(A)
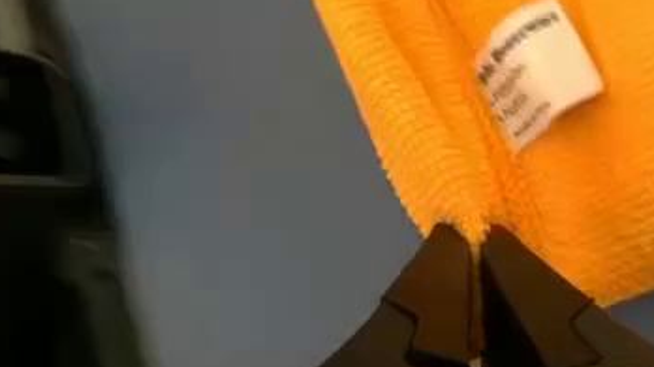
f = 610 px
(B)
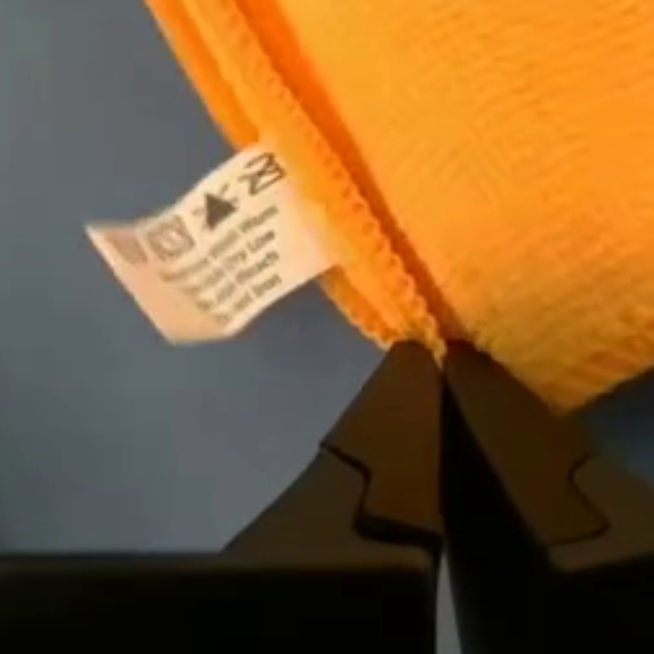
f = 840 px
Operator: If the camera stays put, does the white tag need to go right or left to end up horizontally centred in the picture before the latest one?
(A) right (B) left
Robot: B
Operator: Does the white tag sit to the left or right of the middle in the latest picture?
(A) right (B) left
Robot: B
